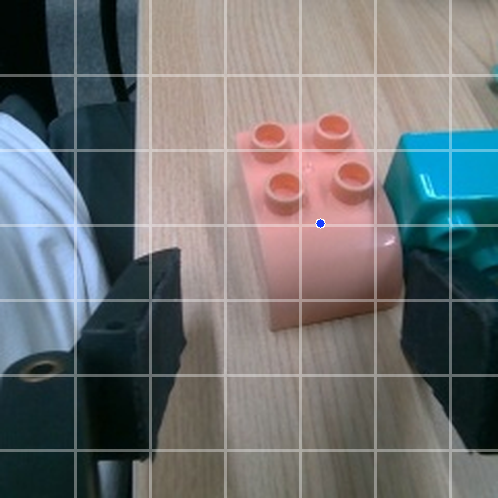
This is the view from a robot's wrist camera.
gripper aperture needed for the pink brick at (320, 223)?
3.1 cm
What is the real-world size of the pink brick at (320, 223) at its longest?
5.1 cm
